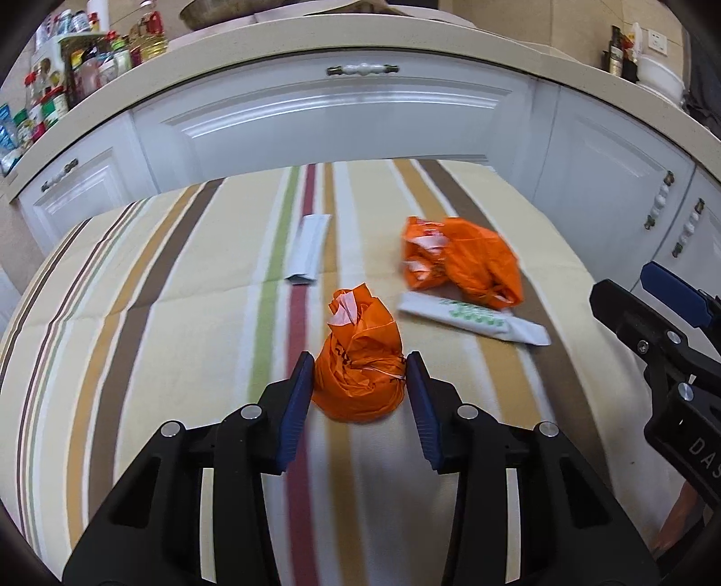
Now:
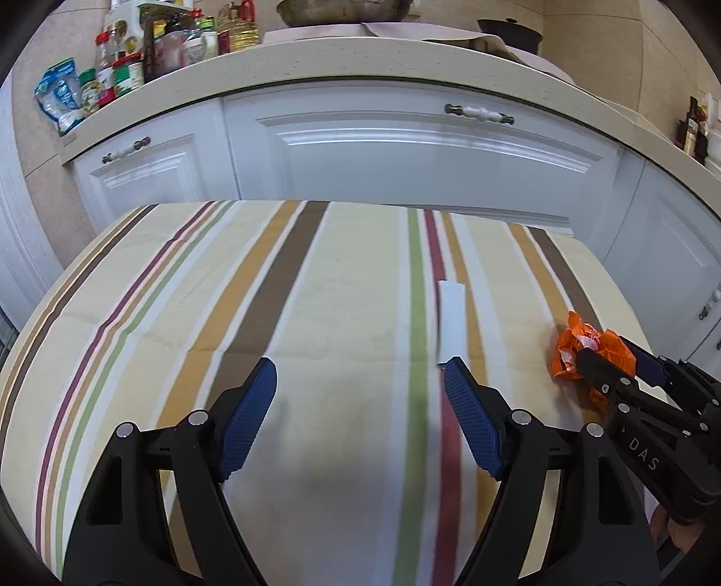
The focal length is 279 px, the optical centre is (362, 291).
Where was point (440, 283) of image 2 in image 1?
[306, 217]
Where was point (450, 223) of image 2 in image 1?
[330, 169]
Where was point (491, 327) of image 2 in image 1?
[352, 244]
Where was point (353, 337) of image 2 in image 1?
[221, 274]
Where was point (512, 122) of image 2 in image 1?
[397, 70]
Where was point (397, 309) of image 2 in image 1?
[261, 245]
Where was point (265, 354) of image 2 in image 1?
[154, 303]
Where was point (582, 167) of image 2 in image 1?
[490, 103]
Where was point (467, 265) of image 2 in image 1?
[337, 199]
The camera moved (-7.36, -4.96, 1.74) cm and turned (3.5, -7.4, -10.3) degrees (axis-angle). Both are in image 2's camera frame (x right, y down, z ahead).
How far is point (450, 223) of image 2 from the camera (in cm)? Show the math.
Match in image 1: (330, 169)
Lens distortion: too large to triangulate
Estimated depth ≈ 30.4 cm
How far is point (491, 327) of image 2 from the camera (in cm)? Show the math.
Match in image 1: (352, 244)
Lens distortion: too large to triangulate
Estimated depth ≈ 19.5 cm
